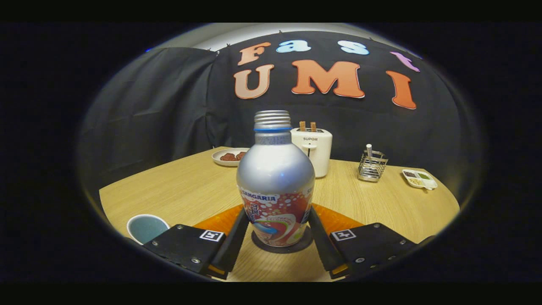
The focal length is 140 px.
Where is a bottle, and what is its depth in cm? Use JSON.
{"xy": [275, 170], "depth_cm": 9.2}
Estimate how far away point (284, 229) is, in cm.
11.2
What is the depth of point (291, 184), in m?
0.092
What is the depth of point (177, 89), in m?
0.622
